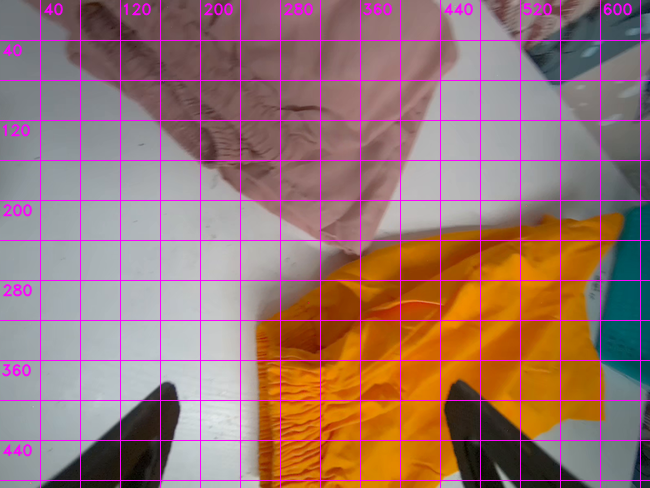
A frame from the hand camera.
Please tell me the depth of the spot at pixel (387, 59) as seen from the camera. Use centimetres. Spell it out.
twenty-five centimetres
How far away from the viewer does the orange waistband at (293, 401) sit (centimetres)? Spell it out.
twenty centimetres
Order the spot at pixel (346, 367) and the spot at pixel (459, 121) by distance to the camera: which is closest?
the spot at pixel (346, 367)
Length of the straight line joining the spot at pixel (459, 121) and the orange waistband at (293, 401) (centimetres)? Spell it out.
thirty-six centimetres
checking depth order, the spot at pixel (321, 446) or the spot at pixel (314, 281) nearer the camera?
the spot at pixel (321, 446)
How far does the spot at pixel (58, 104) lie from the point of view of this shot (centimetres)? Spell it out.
eighteen centimetres
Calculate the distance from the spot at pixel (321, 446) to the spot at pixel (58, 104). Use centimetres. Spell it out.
thirty centimetres
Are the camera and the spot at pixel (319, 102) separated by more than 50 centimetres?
no
